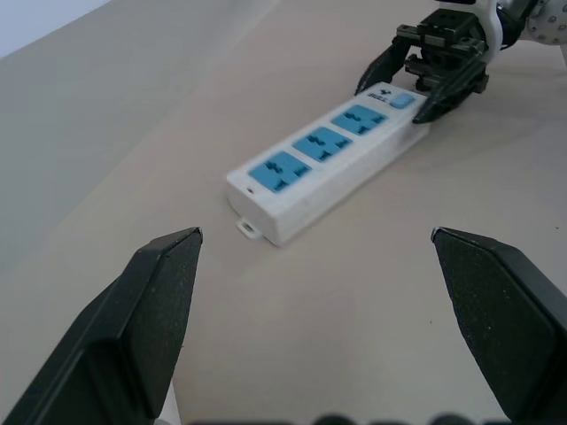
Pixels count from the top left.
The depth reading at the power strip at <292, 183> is twenty-five centimetres.
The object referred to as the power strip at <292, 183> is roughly eighteen centimetres long.
